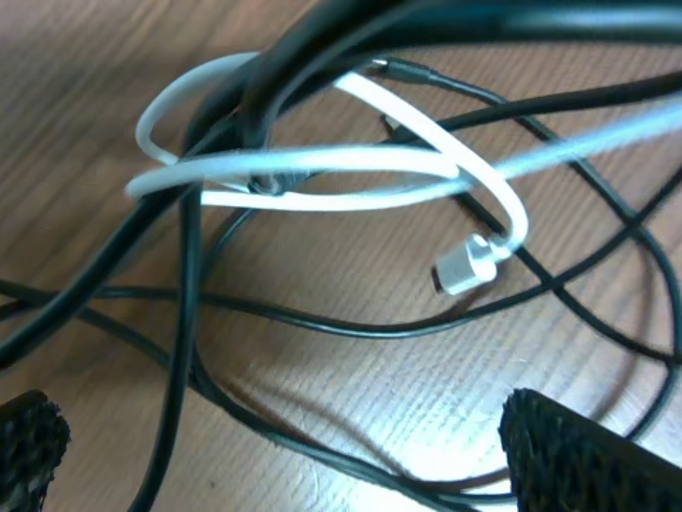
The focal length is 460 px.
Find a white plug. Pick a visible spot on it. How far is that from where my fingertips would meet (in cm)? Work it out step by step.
Where the fingertips would meet: pixel (277, 420), depth ≈ 9.5 cm
White plug: pixel (466, 265), depth ≈ 19.2 cm
Forward = object depth - fingertip depth = 19.2 - 9.5 = 9.7 cm
Right of the fingertips ≈ 7.8 cm
Down from the fingertips ≈ -3.0 cm
Total distance = √(forward² + right² + down²) = √(9.7² + 7.8² + (-3.0)²) = 12.8 cm
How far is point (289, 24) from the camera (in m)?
0.22
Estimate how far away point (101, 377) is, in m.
0.19
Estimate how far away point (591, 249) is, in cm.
20.1
